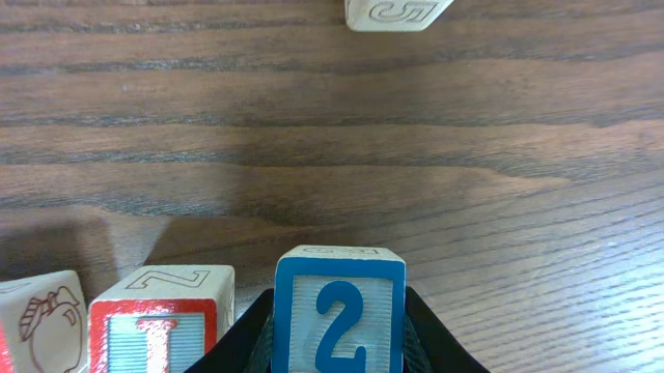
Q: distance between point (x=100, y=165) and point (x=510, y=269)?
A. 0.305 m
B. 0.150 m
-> B.
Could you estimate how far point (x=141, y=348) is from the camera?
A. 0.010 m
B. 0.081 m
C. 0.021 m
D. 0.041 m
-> B.
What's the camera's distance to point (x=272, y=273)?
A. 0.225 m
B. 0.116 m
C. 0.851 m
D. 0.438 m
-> B.
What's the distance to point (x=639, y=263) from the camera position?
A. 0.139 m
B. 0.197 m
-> A.
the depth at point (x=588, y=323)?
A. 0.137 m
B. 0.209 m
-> A.
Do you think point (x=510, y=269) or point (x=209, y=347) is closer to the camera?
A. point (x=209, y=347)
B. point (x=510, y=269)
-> A.
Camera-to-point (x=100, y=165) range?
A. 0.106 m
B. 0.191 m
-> A.
